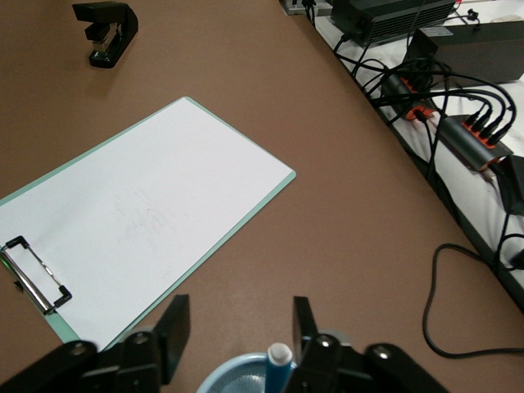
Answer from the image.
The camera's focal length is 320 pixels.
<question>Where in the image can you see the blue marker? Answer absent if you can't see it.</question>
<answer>(277, 365)</answer>
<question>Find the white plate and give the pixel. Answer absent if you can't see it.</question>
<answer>absent</answer>
